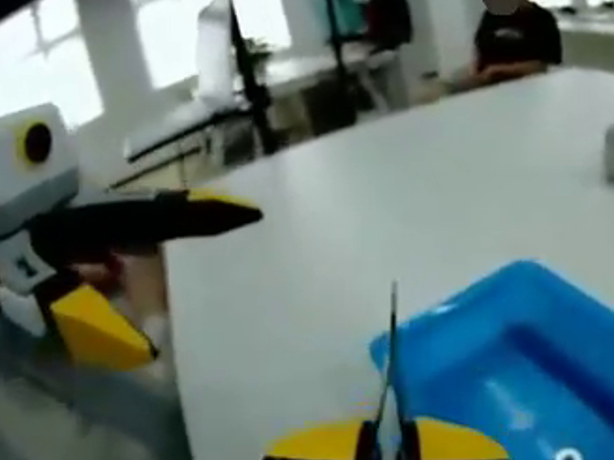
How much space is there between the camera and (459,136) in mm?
612

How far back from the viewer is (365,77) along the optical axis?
2.20 meters

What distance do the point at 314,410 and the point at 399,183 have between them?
1.125 ft

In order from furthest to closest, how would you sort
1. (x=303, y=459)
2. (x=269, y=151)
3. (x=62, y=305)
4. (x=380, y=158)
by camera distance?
(x=269, y=151)
(x=380, y=158)
(x=62, y=305)
(x=303, y=459)

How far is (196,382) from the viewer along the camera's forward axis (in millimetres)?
297

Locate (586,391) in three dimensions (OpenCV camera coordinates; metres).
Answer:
(0.160, 0.099, 0.178)

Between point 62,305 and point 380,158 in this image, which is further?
point 380,158

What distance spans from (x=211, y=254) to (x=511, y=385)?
1.225ft

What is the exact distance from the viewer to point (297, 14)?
3.69 meters

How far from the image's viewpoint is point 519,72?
1526 mm

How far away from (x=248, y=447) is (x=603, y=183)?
455 mm

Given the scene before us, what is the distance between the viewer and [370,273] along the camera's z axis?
0.36 metres

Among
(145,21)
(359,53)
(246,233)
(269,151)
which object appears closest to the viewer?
(246,233)

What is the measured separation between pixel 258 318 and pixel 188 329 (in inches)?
2.88

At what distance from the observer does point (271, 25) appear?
3.68 meters

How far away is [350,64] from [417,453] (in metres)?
2.18

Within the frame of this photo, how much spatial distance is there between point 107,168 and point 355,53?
282.5cm

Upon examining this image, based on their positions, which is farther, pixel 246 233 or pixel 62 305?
pixel 246 233

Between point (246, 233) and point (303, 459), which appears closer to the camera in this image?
point (303, 459)

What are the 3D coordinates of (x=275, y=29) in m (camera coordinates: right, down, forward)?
(-0.400, -2.030, 3.699)

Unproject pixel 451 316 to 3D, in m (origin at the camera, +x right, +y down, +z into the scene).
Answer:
(0.085, 0.052, 0.221)

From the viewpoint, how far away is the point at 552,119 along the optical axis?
0.59m

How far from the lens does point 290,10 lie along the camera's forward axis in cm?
366.3
